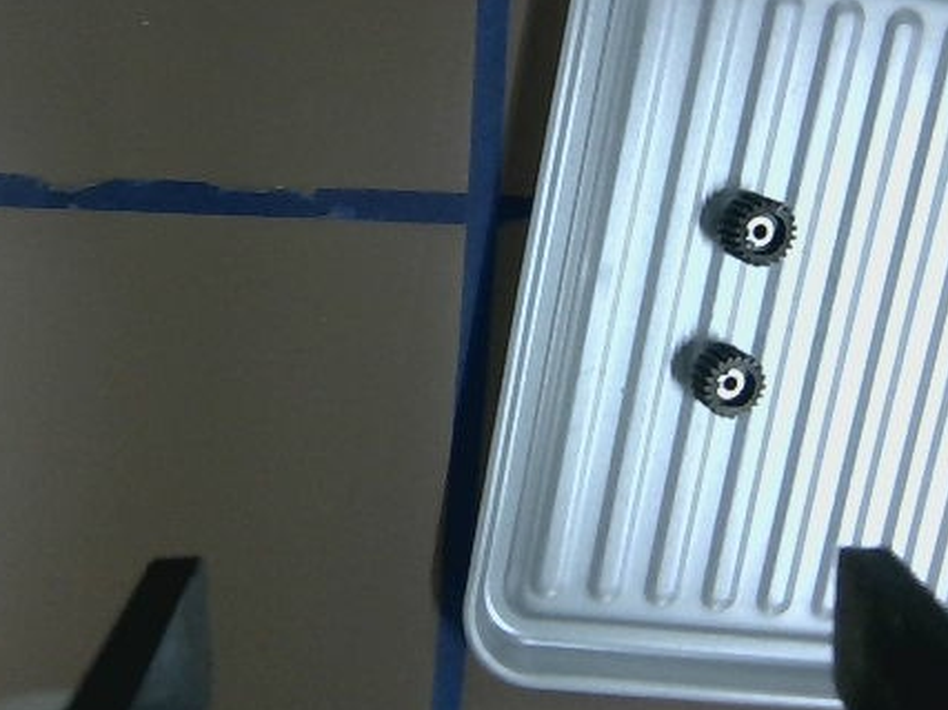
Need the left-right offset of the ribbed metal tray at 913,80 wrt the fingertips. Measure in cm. Right: 14 cm
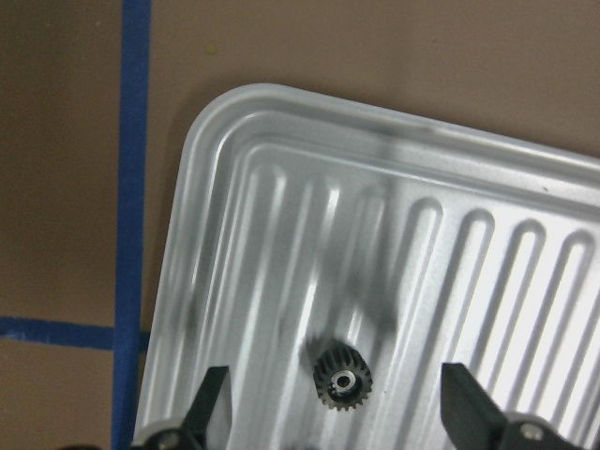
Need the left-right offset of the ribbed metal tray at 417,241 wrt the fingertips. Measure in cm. Right: 3 cm
